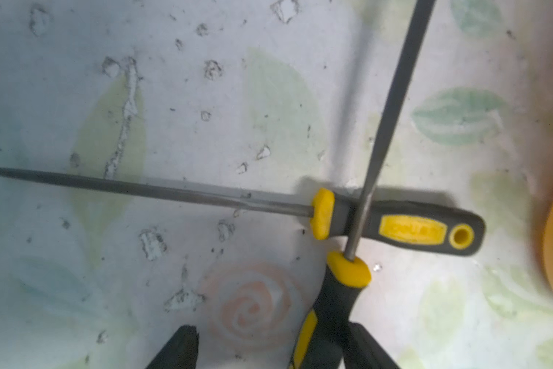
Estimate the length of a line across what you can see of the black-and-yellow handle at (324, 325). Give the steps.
Actual size ≈ 1.5 cm
Edges: (305, 319), (347, 334)
Apparent size = sqrt((347 - 305)^2 + (334 - 319)^2) = 45 px
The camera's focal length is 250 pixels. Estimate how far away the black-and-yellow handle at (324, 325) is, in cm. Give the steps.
Depth = focal length * actual size / apparent size = 250 * 1.5 / 45 = 8.3 cm
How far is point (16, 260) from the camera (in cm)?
9.0
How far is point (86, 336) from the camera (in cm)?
9.6
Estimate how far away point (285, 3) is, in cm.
8.1
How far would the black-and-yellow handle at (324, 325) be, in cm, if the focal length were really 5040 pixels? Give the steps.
Depth = focal length * actual size / apparent size = 5040 * 1.5 / 45 = 168.0 cm
